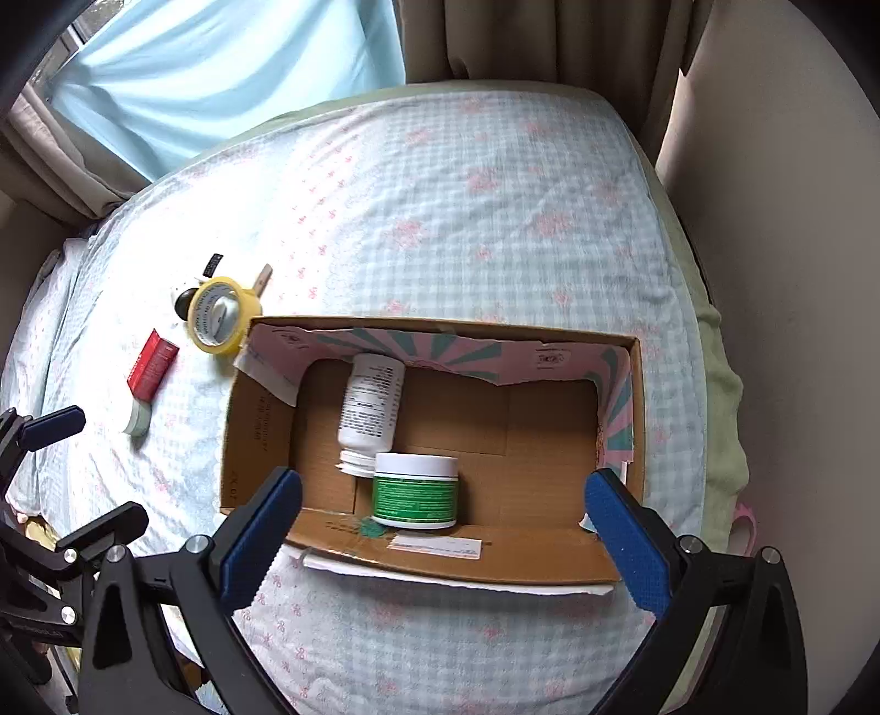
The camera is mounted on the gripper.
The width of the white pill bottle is 4.8 centimeters.
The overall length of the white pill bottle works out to 10.7 centimeters.
